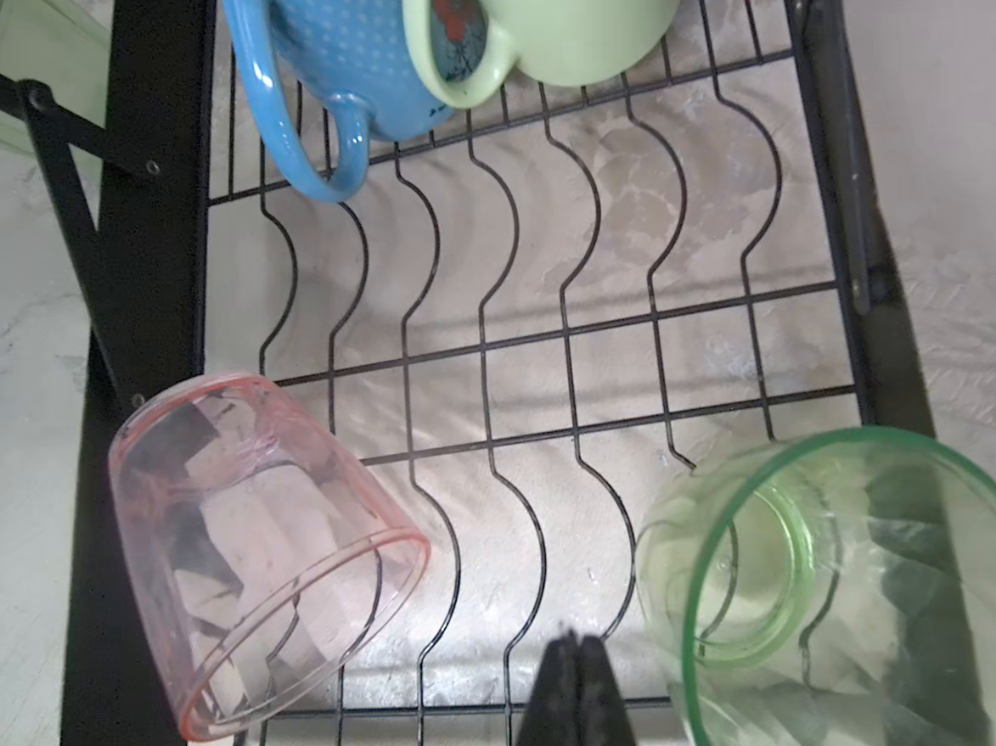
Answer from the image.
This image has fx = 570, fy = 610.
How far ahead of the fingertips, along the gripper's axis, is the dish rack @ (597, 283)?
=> 6.3 inches
